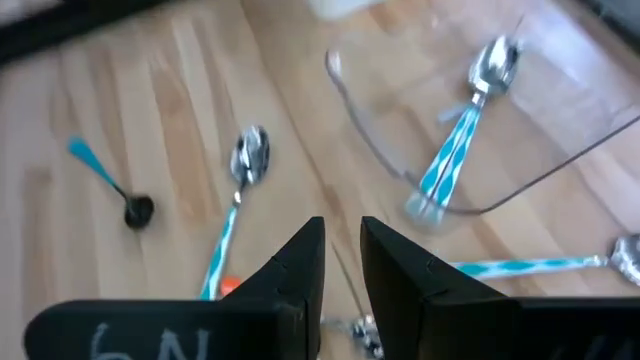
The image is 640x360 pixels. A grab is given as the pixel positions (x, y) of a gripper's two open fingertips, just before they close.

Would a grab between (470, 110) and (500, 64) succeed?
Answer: No

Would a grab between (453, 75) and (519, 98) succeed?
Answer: Yes

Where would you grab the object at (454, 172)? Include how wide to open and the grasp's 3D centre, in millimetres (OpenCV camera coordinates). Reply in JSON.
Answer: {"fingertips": [[447, 117], [485, 130]], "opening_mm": 37, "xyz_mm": [146, -52, 319]}

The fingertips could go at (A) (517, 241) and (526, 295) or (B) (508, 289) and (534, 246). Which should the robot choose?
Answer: A

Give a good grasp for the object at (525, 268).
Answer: [[517, 248], [529, 288]]

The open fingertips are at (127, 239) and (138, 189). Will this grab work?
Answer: Yes

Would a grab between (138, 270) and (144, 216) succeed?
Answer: No

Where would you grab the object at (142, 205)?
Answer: [[124, 237], [154, 188]]

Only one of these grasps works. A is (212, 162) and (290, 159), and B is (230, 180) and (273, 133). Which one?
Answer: A

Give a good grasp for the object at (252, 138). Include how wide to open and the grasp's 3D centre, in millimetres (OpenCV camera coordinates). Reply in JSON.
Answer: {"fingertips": [[224, 157], [279, 156]], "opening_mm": 59, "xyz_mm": [-69, -21, 337]}

